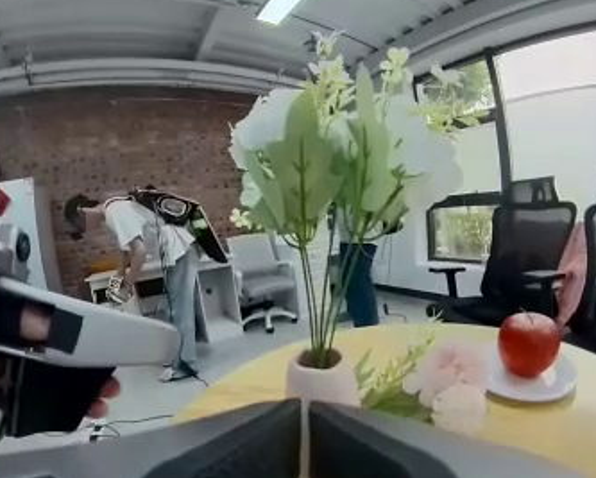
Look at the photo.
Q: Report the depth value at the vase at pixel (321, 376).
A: Approximately 0.15 m.
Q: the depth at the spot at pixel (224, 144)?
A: Approximately 2.81 m.
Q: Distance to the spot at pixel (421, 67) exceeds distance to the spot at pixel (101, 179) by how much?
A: Depth difference is 0.44 m.
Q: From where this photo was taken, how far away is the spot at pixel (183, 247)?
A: The depth is 1.51 m.
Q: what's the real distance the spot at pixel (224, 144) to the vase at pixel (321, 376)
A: Looks like 2.99 m.
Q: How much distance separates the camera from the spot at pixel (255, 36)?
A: 2.45 m from the camera.
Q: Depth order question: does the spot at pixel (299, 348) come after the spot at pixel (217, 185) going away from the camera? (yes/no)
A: No.
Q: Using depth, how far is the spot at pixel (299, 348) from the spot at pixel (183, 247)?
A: Roughly 1.26 m.
